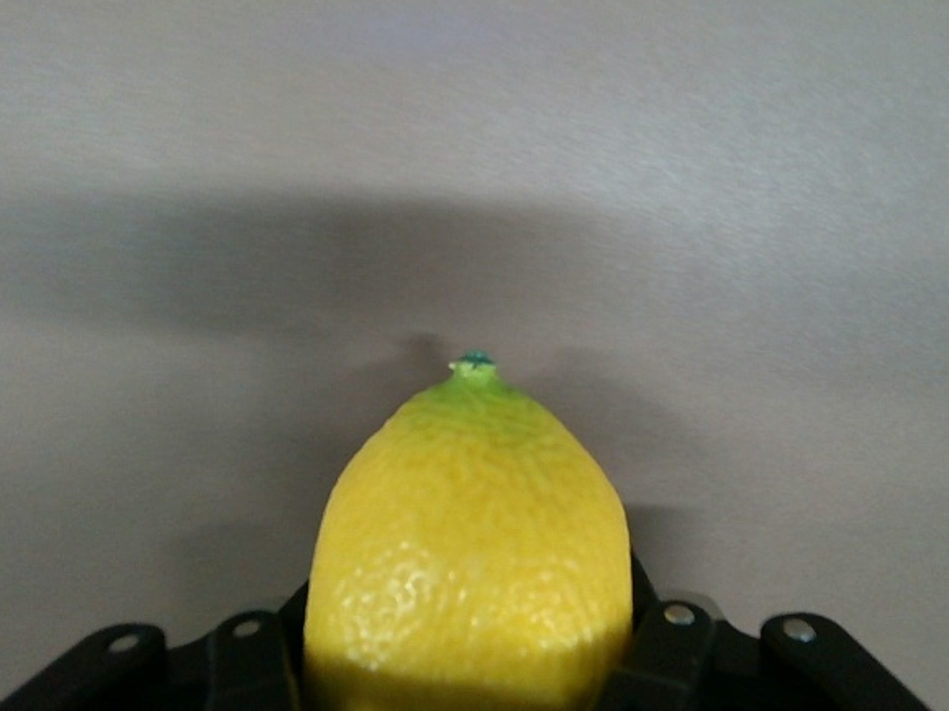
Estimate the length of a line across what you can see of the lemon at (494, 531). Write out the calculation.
Physical size: about 5.5 cm
Edges: (320, 531), (626, 531)
Size in pixels = 626 - 320 = 306 px
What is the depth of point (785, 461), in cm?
15.5
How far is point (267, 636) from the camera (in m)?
0.11
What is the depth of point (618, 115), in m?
0.14
